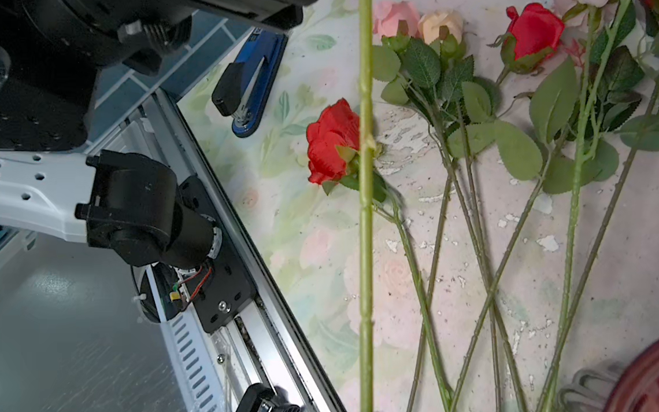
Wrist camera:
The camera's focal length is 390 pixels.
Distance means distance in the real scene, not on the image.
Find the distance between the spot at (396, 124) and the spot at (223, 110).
22.3 centimetres

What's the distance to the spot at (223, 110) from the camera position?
50.8 centimetres

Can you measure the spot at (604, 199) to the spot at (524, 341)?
13.4 centimetres

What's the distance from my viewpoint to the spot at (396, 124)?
43.6 centimetres

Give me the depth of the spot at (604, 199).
31.6 centimetres

